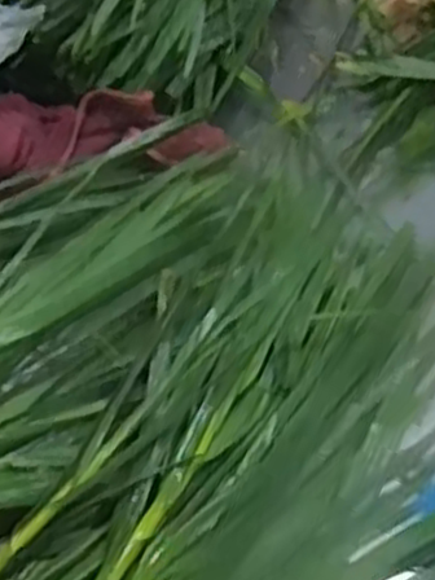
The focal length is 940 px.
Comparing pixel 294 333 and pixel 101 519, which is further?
pixel 294 333

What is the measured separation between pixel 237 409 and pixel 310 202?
0.205 m

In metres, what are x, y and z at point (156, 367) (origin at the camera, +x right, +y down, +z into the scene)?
(-0.040, 0.051, 0.620)

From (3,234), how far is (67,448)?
0.188m

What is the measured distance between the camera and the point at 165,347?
2.061 ft

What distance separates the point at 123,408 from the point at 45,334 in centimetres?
7.1

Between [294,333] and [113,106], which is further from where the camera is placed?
[113,106]

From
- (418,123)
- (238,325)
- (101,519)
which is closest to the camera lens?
(101,519)

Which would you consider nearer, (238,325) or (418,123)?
(238,325)

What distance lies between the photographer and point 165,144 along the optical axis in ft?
2.462

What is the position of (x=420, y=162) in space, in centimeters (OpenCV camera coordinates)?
(18.0, -11.3, 83.0)

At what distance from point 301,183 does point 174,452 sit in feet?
0.871

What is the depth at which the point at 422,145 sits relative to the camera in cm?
83.7

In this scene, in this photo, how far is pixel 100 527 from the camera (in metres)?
0.585

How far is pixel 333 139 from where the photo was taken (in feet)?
2.886

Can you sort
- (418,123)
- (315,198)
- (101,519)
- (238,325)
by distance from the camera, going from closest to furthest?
(101,519), (238,325), (315,198), (418,123)

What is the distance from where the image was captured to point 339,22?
3.169 ft

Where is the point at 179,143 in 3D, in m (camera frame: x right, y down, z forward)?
(-0.031, -0.118, 0.755)

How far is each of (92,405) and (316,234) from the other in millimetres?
230

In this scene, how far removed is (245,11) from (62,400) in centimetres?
44.8

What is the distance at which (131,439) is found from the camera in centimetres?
59.7

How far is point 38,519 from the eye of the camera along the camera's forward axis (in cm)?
56.8

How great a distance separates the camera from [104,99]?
794mm
